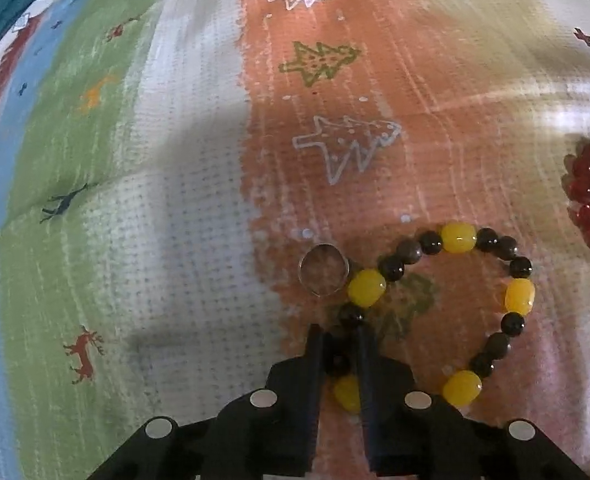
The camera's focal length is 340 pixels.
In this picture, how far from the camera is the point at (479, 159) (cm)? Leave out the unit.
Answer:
12.4
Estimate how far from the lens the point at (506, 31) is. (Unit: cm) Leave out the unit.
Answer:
14.4
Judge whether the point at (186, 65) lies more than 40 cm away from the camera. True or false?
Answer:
false
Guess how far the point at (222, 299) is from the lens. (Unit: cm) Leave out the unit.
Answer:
12.4
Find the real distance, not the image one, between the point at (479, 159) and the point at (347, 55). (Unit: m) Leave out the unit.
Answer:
0.087
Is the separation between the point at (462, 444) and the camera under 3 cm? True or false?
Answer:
false
